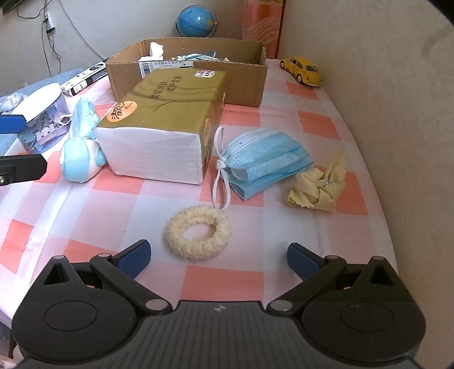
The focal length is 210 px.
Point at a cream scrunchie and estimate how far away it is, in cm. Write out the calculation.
Pixel: (196, 250)
Opposite edges: (165, 233), (230, 233)
Apparent span = 230 - 165 = 65 px
Real span ~ 4.8 cm
Depth = focal length * real span / apparent span = 210 * 4.8 / 65 = 15.5 cm
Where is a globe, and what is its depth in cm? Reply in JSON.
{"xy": [196, 21], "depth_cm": 76.9}
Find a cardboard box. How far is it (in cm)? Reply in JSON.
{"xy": [158, 133], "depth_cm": 14.8}
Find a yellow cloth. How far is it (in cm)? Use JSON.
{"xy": [315, 188], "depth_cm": 15.8}
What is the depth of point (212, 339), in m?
0.042
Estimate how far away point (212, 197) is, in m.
0.183
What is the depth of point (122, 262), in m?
0.095
